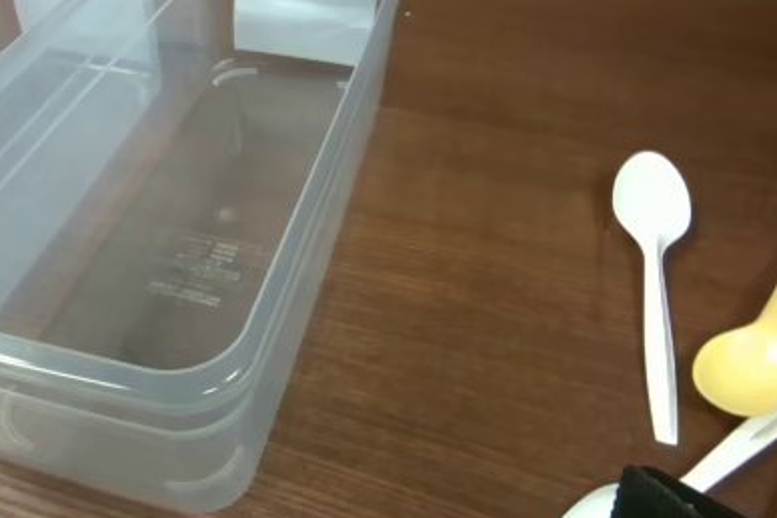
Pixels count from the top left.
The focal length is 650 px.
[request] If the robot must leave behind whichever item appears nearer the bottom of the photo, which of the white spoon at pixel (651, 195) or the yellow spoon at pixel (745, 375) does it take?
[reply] the white spoon
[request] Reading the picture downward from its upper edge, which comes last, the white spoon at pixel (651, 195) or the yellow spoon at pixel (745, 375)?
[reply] the yellow spoon
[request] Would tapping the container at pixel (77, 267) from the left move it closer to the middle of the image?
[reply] yes
